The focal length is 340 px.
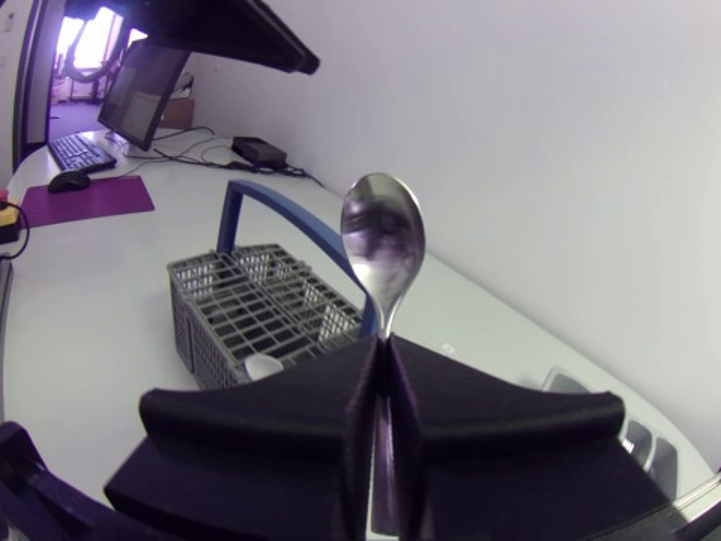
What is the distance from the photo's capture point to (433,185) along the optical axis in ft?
2.650

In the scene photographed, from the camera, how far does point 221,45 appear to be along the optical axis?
157mm

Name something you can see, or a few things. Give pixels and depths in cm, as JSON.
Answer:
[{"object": "basket", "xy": [259, 307], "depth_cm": 30.6}, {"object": "metal spoon", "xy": [382, 239], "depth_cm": 10.5}]

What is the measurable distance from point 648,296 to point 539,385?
0.301 meters

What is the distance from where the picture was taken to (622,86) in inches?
17.43

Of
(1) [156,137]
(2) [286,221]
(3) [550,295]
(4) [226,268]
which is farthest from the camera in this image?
(1) [156,137]

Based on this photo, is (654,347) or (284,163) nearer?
(654,347)

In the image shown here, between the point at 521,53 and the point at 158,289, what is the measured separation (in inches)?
32.60

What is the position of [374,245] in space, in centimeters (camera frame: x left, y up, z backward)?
(-0.4, 0.8, -10.6)

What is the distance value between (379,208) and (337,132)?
99.7 centimetres

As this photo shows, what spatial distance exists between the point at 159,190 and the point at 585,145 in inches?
38.25

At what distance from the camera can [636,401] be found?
0.474 metres

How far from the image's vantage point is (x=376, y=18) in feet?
2.670

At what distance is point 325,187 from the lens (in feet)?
3.570

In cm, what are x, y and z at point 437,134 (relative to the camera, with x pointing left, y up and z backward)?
(-18.5, 33.0, -76.9)

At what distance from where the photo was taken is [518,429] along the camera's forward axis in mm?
38

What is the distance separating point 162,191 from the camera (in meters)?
0.739

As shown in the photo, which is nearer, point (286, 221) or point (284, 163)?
point (286, 221)
